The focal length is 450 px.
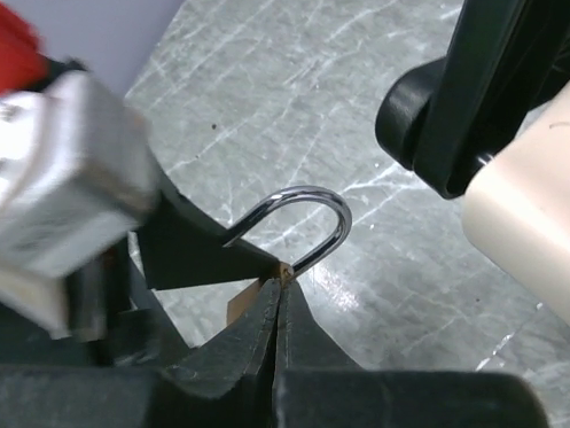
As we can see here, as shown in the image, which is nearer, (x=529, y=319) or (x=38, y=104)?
(x=38, y=104)

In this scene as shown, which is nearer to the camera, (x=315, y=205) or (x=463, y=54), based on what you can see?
(x=463, y=54)

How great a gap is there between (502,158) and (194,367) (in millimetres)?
71

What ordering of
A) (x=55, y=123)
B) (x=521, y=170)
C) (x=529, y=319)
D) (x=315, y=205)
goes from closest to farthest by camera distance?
(x=521, y=170)
(x=55, y=123)
(x=529, y=319)
(x=315, y=205)

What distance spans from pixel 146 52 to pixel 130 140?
528 mm

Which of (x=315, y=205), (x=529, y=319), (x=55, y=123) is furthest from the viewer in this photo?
(x=315, y=205)

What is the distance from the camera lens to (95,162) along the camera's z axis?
0.10 meters

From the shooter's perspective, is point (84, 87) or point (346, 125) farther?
point (346, 125)

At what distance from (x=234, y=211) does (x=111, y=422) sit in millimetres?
407

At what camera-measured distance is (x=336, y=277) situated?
1.182 ft

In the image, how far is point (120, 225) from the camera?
11.5 cm

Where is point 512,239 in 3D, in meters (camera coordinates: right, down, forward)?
(0.045, 0.005, 0.087)

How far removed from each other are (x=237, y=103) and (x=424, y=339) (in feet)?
0.96

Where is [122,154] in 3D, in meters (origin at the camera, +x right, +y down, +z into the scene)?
(-0.041, -0.015, 0.115)

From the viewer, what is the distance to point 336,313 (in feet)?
1.16

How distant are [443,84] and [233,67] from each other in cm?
41.4

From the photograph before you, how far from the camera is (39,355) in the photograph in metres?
0.16

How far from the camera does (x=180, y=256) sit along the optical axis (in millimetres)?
238

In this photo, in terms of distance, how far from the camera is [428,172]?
0.11 metres

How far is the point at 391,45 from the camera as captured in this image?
379 mm

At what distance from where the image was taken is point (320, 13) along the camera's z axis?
43.0cm

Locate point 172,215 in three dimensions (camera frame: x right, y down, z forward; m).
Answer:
(-0.053, 0.001, 0.215)

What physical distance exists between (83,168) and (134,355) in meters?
0.06
